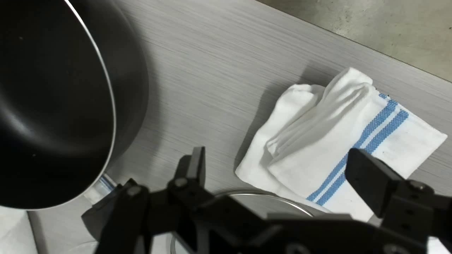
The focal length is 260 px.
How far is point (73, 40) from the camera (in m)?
0.296
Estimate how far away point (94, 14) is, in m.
0.198
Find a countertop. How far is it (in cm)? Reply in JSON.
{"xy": [198, 70], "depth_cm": 29.3}
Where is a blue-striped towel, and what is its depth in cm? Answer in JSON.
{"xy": [328, 148], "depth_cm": 27.9}
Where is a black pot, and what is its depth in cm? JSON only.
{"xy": [70, 106], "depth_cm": 32.9}
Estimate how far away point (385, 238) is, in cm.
7.6
